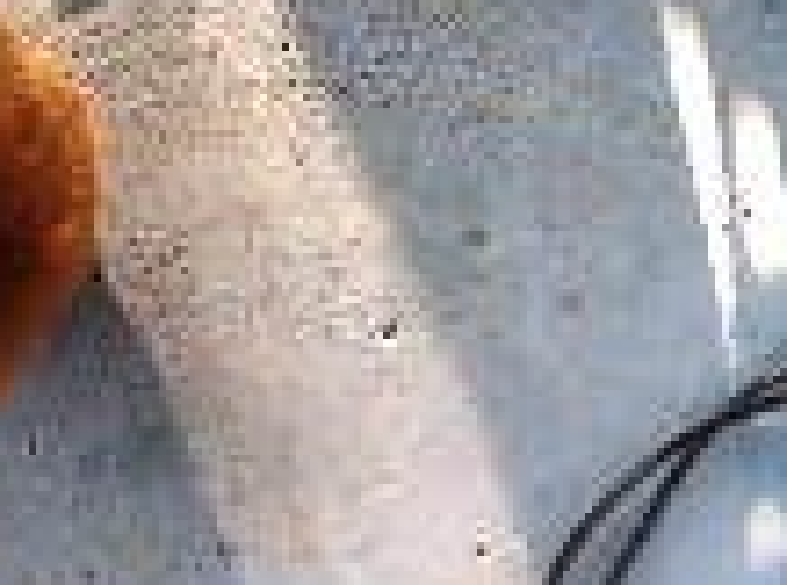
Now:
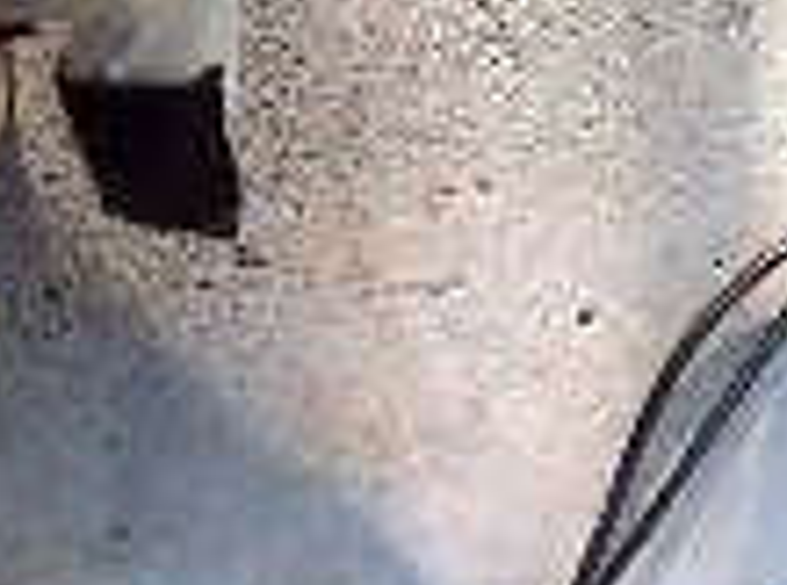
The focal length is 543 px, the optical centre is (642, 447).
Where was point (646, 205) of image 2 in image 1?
[515, 465]
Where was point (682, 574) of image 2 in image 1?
out of view
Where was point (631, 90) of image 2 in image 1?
[491, 384]
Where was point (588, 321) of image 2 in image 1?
[481, 556]
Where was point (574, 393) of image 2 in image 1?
out of view
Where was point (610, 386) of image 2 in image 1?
out of view
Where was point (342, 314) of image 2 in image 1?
[296, 578]
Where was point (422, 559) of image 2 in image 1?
out of view
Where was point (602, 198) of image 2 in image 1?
[479, 468]
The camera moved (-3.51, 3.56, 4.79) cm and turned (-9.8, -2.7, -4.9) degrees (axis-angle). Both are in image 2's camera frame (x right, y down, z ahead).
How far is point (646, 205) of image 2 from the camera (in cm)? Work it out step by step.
In image 1: (515, 465)
Lens distortion: too large to triangulate
Estimated depth ≈ 13.7 cm
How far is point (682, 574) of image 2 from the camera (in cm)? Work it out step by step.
In image 1: out of view, so can't triangulate
Estimated depth ≈ 22.7 cm
